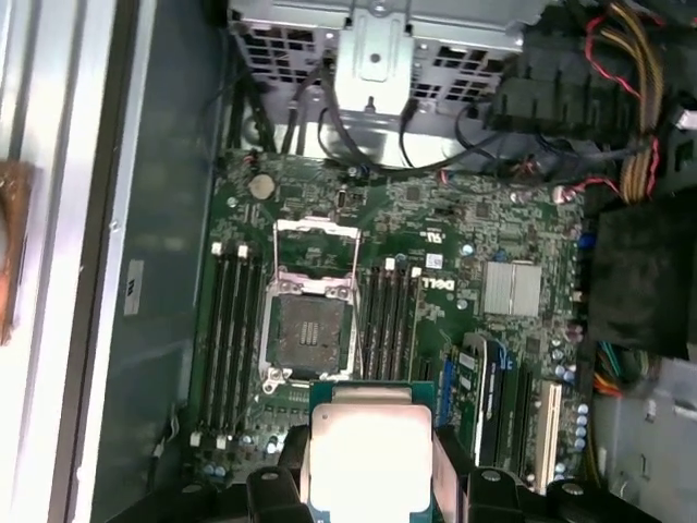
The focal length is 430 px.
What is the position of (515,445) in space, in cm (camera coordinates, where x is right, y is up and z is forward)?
(13.6, -14.3, 34.5)

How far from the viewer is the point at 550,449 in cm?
33.5

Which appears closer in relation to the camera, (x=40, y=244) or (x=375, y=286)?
(x=375, y=286)

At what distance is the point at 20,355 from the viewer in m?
0.365

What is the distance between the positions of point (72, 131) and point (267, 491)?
393 mm

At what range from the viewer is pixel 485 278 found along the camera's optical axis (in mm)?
345

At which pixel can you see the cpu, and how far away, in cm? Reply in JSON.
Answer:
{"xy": [369, 452], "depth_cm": 15.0}

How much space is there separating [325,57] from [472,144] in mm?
148

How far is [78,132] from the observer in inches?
14.73

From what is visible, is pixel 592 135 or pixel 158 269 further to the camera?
pixel 592 135

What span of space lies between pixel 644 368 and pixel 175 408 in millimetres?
338

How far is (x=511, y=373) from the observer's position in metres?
0.346

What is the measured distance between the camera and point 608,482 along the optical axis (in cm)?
33.3

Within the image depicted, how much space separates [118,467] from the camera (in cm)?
23.7

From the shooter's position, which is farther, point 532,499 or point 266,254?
point 266,254

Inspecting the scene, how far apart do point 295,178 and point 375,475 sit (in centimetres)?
25.5

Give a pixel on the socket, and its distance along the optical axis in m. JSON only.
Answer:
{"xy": [314, 325], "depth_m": 0.346}

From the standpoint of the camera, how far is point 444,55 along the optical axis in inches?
11.56

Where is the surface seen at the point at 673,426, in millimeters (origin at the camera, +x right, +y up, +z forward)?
(209, -102, 273)
